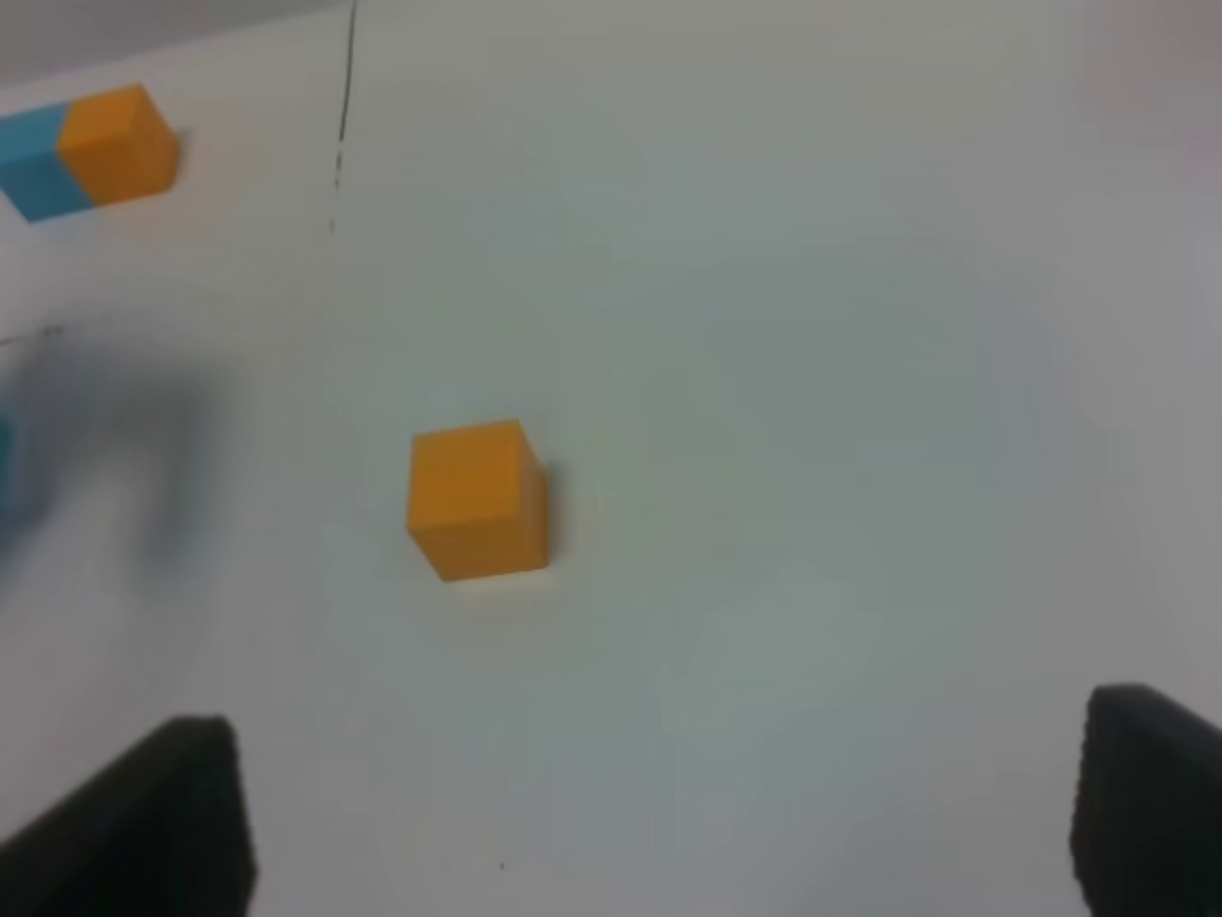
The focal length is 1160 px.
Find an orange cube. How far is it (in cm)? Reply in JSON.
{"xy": [478, 488], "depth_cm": 34.8}
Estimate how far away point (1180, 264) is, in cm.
40.4
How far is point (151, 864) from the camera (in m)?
0.10
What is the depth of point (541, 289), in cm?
44.6
